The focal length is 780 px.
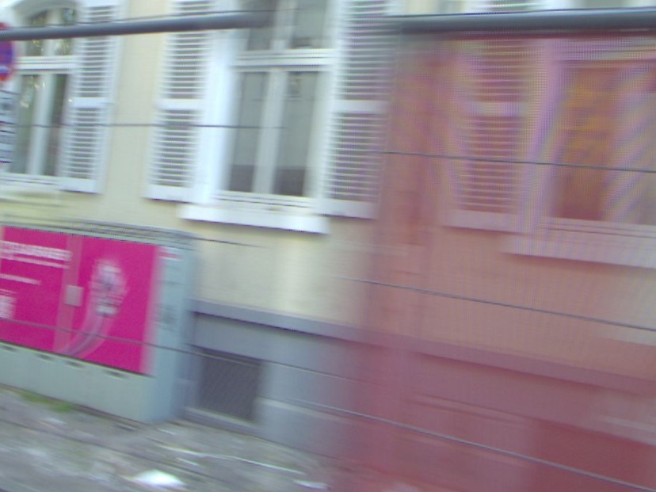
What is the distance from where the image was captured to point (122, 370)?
651 cm

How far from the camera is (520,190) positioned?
1456 mm

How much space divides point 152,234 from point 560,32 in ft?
17.6

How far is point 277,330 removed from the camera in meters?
6.61

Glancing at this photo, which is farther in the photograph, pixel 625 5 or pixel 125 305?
pixel 125 305

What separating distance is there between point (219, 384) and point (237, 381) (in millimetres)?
308

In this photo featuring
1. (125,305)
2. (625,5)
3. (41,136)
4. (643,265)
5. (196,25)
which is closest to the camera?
(625,5)

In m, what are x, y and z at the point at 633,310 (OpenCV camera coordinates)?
(0.49, 0.10, 1.38)

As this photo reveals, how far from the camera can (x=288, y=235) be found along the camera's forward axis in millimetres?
6768

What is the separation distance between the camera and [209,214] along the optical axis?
276 inches

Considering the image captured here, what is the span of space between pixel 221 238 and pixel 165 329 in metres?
0.99

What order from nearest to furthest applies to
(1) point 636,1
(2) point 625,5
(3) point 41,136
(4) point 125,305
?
(1) point 636,1, (2) point 625,5, (4) point 125,305, (3) point 41,136

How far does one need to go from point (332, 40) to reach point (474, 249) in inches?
20.6

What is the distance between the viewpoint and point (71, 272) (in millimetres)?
6793

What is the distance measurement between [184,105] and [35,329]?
2.46 meters

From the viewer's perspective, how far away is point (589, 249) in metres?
1.51

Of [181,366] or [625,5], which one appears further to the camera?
[181,366]

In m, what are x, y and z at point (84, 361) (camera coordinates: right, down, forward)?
(-2.15, 0.99, 6.66)

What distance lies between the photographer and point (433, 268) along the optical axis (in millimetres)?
1610

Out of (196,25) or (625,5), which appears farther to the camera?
(196,25)

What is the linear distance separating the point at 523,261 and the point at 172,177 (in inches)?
238

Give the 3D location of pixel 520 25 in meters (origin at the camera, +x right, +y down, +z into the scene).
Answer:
(0.35, -0.39, 1.52)

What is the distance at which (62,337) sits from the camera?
678 centimetres
